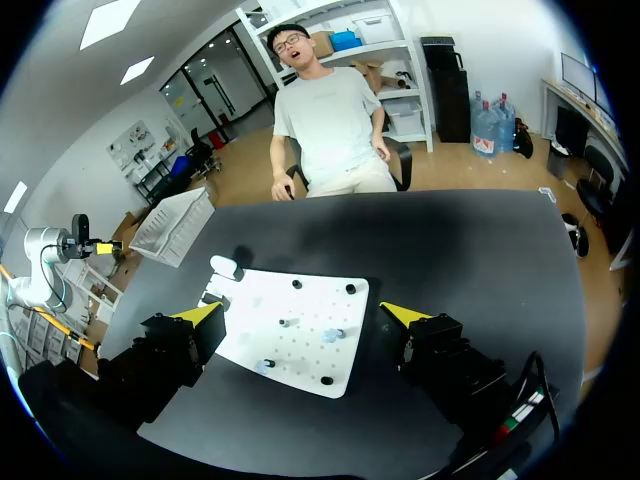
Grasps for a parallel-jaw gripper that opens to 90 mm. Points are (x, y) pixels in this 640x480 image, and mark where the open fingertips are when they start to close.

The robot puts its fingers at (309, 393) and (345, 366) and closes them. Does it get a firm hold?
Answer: Yes

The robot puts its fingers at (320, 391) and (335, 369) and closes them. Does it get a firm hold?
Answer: Yes

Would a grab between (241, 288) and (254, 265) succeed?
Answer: No

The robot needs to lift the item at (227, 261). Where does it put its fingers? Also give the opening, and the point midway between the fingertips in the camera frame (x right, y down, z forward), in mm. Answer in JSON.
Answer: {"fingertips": [[223, 282], [236, 260]], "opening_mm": 48, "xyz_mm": [-144, 70, 368]}

